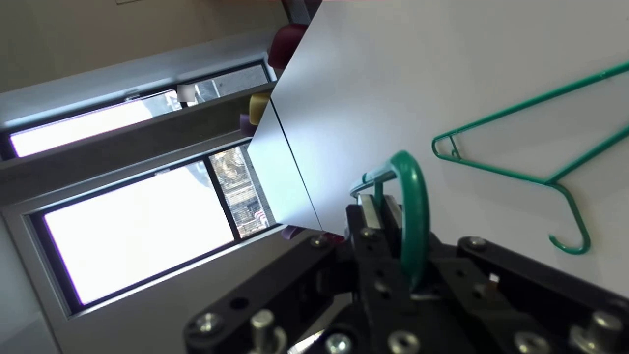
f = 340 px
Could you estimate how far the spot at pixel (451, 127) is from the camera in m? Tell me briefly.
Looks like 0.63 m.
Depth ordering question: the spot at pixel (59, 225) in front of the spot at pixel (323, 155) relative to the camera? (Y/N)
N
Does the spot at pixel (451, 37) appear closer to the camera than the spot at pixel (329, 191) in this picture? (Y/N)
Y
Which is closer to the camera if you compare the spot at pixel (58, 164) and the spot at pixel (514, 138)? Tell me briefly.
It looks like the spot at pixel (514, 138) is nearer.
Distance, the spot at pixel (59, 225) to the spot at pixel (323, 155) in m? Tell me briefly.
That's roughly 3.03 m.
